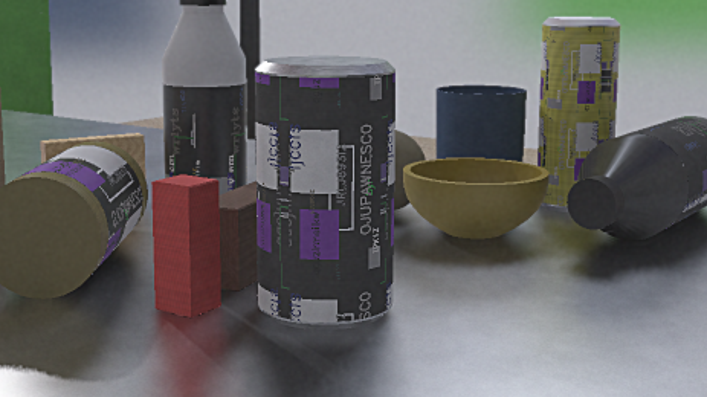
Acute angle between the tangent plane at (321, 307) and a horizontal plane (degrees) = 90
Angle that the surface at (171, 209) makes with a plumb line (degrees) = 0
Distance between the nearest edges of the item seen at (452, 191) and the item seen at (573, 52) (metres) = 0.039
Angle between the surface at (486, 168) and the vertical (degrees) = 7
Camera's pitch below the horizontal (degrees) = 12
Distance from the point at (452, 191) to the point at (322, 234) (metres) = 0.166
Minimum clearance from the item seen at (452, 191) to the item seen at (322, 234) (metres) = 0.103
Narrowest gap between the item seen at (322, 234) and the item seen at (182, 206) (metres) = 0.019
